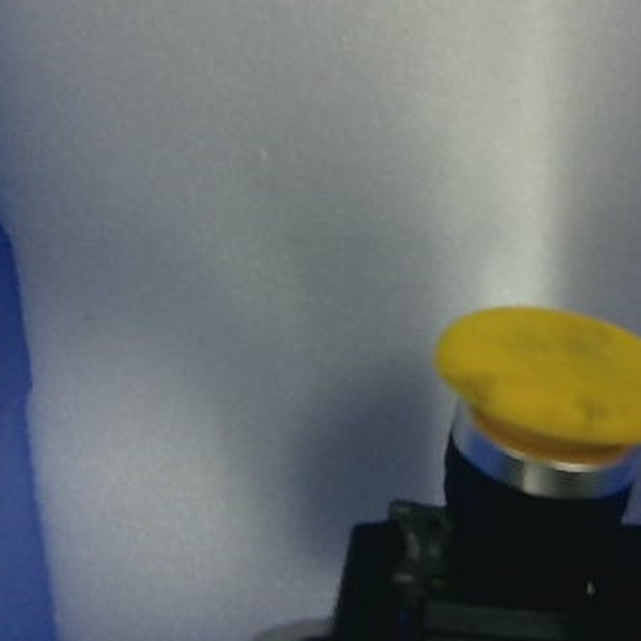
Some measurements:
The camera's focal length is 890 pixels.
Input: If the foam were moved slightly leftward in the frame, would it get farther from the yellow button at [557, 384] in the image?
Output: yes
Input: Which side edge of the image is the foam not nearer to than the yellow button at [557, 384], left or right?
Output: right
